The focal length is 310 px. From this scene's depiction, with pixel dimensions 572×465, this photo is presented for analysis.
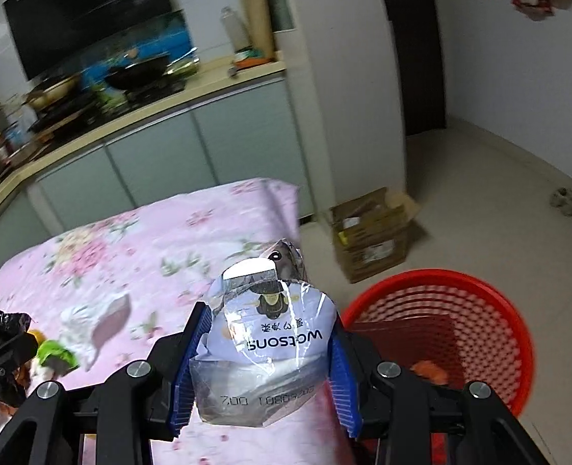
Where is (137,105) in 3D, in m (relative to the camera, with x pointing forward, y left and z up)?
(1.070, 0.577, 0.505)

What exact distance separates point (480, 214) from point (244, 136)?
1.14 metres

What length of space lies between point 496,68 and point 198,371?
2.17 meters

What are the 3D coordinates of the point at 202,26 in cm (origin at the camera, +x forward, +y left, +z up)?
(131.9, 40.8, 105.9)

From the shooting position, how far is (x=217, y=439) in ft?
0.68

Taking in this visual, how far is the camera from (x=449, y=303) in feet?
1.05

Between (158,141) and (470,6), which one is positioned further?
(470,6)

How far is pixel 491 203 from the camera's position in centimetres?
133.6

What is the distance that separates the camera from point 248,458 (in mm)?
190

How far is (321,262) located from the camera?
1.30 metres

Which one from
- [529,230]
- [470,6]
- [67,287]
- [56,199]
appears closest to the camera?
[67,287]

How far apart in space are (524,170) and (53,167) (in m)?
2.43

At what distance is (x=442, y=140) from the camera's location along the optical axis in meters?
1.92

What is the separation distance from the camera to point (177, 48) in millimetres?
1345

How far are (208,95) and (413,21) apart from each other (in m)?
1.55

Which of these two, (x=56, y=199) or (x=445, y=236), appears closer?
(x=56, y=199)

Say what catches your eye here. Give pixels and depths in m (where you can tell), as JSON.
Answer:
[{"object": "cardboard box", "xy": [374, 234], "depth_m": 1.075}, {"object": "red mesh basket", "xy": [481, 317]}, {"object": "silvery white wipes packet", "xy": [267, 349], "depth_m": 0.092}]

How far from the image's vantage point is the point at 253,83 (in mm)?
1075
